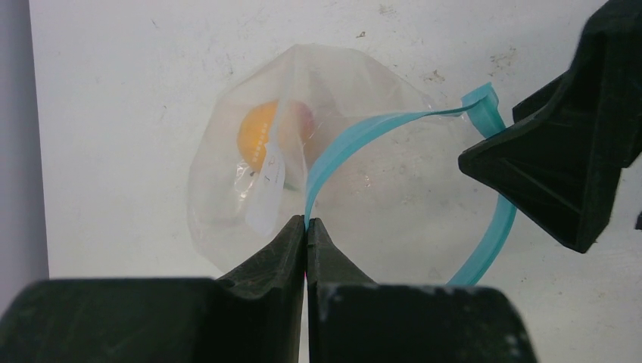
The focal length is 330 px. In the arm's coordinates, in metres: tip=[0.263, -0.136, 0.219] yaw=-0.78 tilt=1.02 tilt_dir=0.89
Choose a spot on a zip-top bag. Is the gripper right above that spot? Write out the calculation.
Zip-top bag: pixel (227, 197)
Spot straight below the gripper: (349, 224)
Gap right in the picture ≈ -0.142 m
Gap up in the picture ≈ 0.031 m
Picture right, in the arm's axes = (cos(yaw), sin(yaw)) = (cos(-0.78), sin(-0.78)) = (0.711, -0.703)
Picture up, in the arm's axes = (-sin(yaw), cos(yaw)) = (0.703, 0.711)
Move = gap right × picture right + gap up × picture up = -0.142 × (0.711, -0.703) + 0.031 × (0.703, 0.711) = (-0.079, 0.122) m
Target = tip + move = (0.263, -0.136) + (-0.079, 0.122) = (0.184, -0.014) m
Length of the move = √((-0.079)² + 0.122²) = 0.145 m
Lined up (within 0.02 m)? 0.145 ≥ 0.02, so no
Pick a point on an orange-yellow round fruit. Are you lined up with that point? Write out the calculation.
Orange-yellow round fruit: pixel (257, 135)
Spot straight below the gripper: (349, 224)
Gap right in the picture ≈ -0.089 m
Gap up in the picture ≈ 0.090 m
Picture right, in the arm's axes = (cos(yaw), sin(yaw)) = (cos(-0.78), sin(-0.78)) = (0.711, -0.703)
Picture up, in the arm's axes = (-sin(yaw), cos(yaw)) = (0.703, 0.711)
Move = gap right × picture right + gap up × picture up = -0.089 × (0.711, -0.703) + 0.090 × (0.703, 0.711) = (0.000, 0.127) m
Target = tip + move = (0.263, -0.136) + (0.000, 0.127) = (0.263, -0.009) m
Length of the move = √(0.000² + 0.127²) = 0.127 m
Lined up (within 0.02 m)? 0.127 ≥ 0.02, so no
